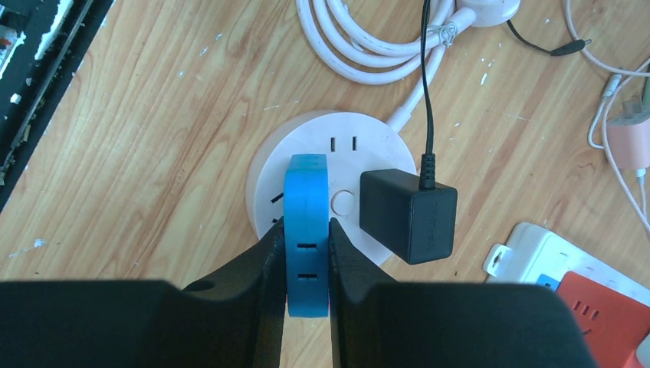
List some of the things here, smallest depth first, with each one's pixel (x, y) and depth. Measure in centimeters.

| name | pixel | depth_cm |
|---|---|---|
| black power adapter | [416, 223] | 13.6 |
| black metal frame | [31, 90] | 15.1 |
| round white power strip | [353, 144] | 17.9 |
| white charging cable | [364, 49] | 20.0 |
| red plug adapter | [613, 324] | 23.4 |
| white power strip | [532, 254] | 25.7 |
| white charging cable | [614, 81] | 27.5 |

